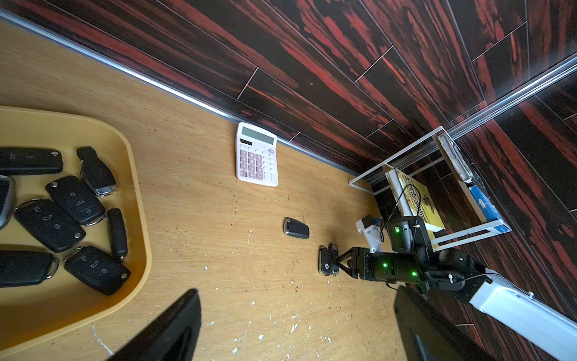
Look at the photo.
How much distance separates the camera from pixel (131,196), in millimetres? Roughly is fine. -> 296 mm
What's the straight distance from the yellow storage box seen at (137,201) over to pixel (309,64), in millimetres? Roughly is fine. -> 442 mm
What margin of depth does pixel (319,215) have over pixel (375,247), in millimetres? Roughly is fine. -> 126 mm
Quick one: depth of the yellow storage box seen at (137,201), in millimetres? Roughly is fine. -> 283 mm
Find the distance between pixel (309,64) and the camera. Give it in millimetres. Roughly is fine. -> 492 mm
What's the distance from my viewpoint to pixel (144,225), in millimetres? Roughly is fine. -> 273 mm
